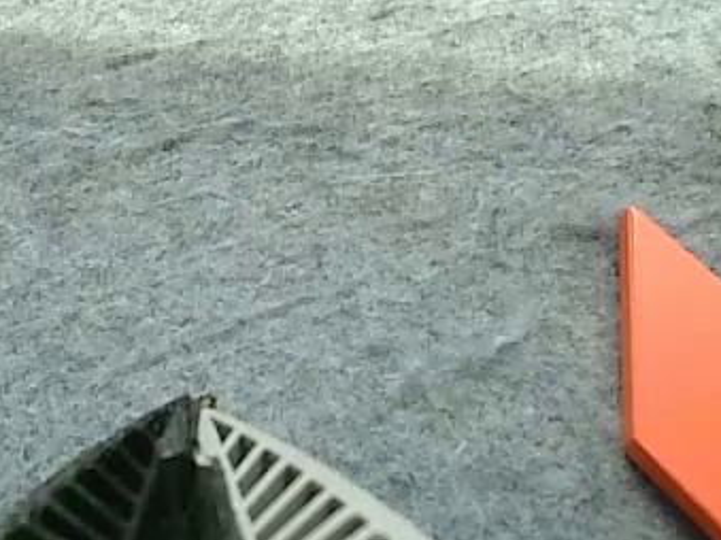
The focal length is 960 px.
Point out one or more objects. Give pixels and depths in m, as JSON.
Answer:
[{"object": "orange parallelogram", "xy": [696, 392], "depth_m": 0.182}]

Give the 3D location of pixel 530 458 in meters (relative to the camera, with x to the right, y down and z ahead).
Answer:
(0.032, 0.035, 0.185)

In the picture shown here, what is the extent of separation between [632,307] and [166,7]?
126mm

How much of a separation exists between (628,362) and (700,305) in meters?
0.017

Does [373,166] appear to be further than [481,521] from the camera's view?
Yes

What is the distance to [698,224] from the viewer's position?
8.08 inches

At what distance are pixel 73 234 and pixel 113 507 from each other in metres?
0.110

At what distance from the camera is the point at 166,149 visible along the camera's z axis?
21.2 cm

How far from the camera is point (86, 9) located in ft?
0.747

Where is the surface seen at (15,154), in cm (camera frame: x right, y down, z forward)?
(-7.8, -2.6, 21.1)

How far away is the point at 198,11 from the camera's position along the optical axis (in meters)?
0.227

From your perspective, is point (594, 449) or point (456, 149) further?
point (456, 149)

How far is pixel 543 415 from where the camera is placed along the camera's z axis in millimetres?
189

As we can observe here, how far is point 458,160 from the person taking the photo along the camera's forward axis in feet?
0.692

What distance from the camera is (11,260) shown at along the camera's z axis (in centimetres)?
20.1

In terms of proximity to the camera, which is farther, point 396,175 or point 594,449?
point 396,175

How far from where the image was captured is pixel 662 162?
0.692 feet

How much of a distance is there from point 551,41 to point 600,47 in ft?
0.035
